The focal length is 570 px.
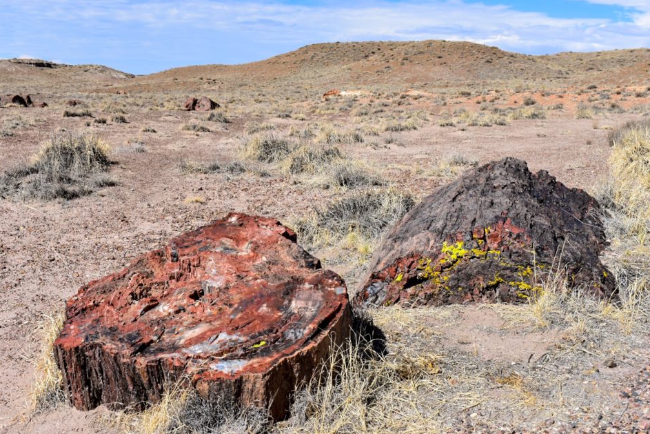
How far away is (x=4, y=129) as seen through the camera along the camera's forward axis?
621 inches

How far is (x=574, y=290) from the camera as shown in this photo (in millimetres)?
4124

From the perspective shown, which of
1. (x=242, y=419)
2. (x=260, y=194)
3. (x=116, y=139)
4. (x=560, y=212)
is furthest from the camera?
(x=116, y=139)

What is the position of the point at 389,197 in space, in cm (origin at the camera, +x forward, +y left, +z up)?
(800, -90, 27)

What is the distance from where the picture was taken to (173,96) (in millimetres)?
35429

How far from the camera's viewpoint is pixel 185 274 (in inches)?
156

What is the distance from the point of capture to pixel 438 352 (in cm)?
361

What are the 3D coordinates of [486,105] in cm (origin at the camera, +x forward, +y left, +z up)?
(2389, -673, 461)

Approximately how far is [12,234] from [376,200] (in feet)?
16.2

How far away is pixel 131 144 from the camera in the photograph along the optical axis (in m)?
14.4

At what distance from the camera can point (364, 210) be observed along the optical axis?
7.69 m

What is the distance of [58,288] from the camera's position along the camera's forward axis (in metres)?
5.89

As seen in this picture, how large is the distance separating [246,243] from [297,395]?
1.47 metres

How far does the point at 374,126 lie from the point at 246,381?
15.2 metres

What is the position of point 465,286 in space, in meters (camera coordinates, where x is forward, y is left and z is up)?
(4.31, -1.06, -0.52)

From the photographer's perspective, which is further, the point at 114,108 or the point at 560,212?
the point at 114,108

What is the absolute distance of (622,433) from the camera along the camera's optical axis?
2.71 metres

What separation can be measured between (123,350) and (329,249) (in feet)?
12.9

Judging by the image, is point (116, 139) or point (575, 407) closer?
point (575, 407)

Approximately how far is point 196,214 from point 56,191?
2.63 meters

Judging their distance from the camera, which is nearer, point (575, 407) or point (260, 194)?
point (575, 407)

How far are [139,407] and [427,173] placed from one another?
329 inches

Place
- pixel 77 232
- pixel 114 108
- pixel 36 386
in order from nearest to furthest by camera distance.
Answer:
pixel 36 386, pixel 77 232, pixel 114 108
